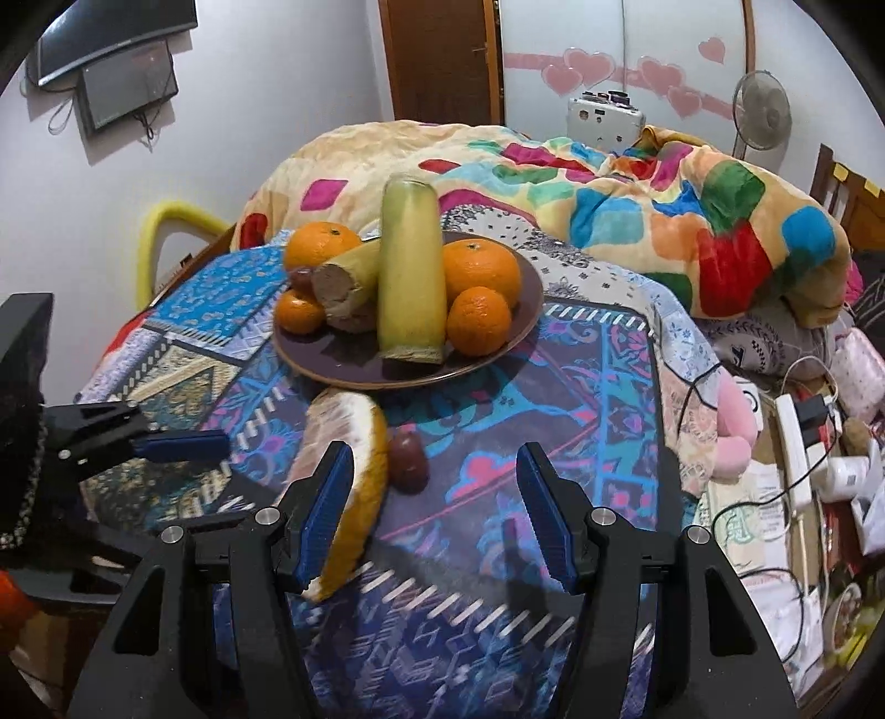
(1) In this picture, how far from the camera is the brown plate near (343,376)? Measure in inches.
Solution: 7.3
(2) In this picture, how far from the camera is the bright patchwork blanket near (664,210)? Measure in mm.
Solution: 429
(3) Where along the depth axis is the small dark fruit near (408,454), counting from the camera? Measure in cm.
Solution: 15.2
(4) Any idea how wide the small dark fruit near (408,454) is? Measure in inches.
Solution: 0.7
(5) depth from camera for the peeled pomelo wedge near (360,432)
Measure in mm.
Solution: 153
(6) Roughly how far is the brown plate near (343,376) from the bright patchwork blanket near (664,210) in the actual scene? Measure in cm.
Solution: 56.5
